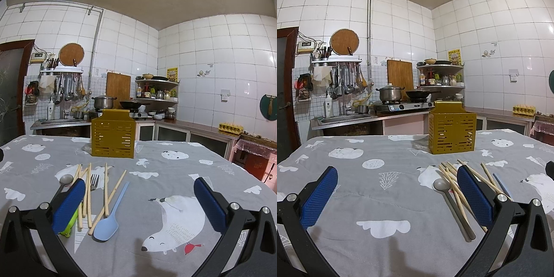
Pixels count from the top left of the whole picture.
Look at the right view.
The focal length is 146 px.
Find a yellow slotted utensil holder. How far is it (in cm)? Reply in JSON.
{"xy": [452, 132], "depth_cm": 43.6}
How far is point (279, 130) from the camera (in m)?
1.246
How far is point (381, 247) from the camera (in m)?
0.141
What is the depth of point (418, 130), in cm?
163.0
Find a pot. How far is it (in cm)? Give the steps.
Location: (390, 94)
Edges: (379, 94), (401, 91)
Apparent span = sqrt((401 - 379)**2 + (94 - 91)**2) = 22 px
Physical span ~ 24.2 cm
Distance from the camera = focal length * physical span / apparent span = 146 * 24.2 / 22 = 160.6 cm
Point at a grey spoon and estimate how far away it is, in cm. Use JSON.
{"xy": [452, 208], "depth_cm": 20.5}
